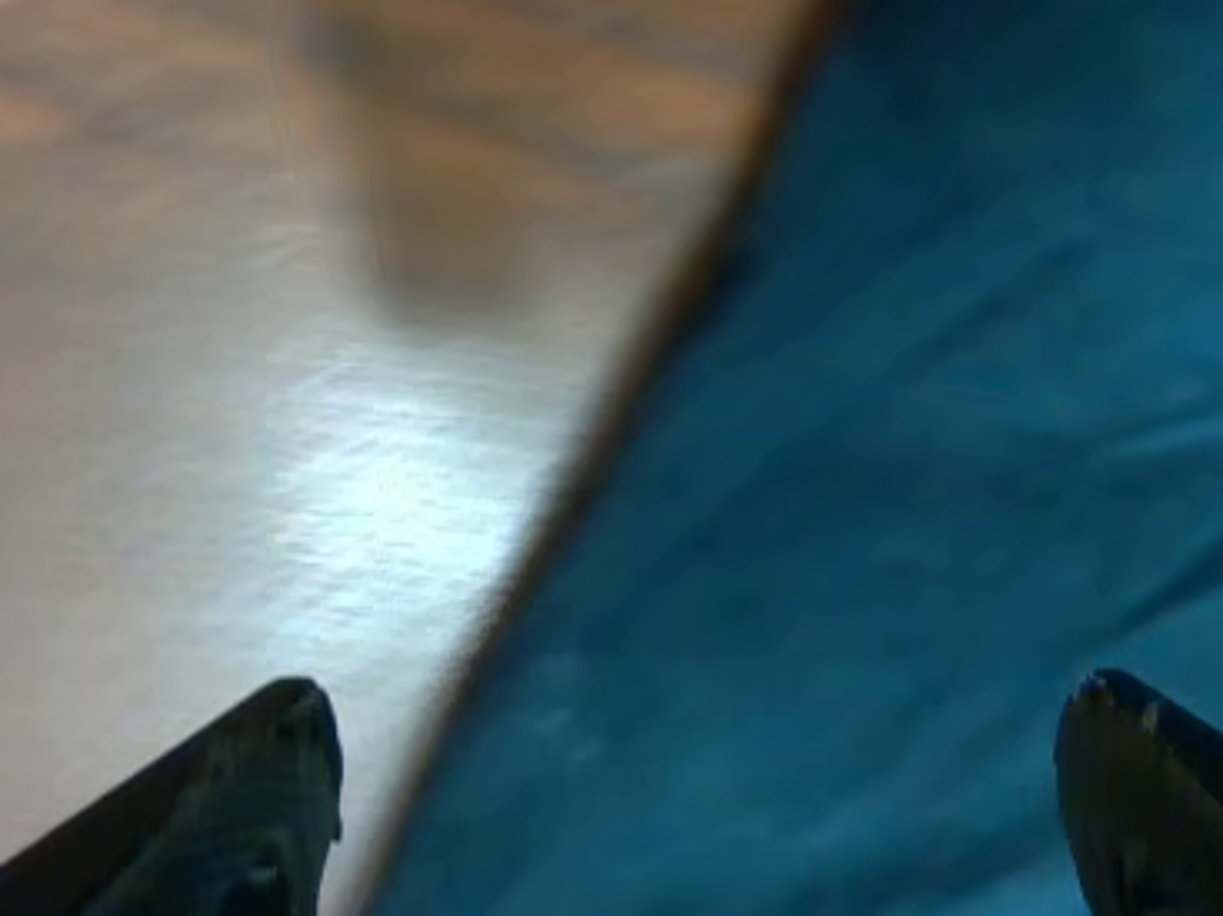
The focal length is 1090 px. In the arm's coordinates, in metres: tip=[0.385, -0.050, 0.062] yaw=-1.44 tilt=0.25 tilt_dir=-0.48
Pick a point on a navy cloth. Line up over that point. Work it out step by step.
Navy cloth: pixel (1208, 378)
Where the gripper would land: (627, 448)
Gap right in the picture ≈ 0.093 m
Gap up in the picture ≈ 0.009 m
Picture right, in the arm's axes = (cos(yaw), sin(yaw)) = (cos(-1.44), sin(-1.44)) = (0.130, -0.991)
Picture up, in the arm's axes = (-sin(yaw), cos(yaw)) = (0.991, 0.130)
Move = gap right × picture right + gap up × picture up = 0.093 × (0.130, -0.991) + 0.009 × (0.991, 0.130) = (0.021, -0.091) m
Goal = tip + move = (0.385, -0.050) + (0.021, -0.091) = (0.406, -0.141) m
Length of the move = √(0.021² + (-0.091)²) = 0.093 m
Lined up to begin with (within 0.02 m)? 0.093 ≥ 0.02, so no
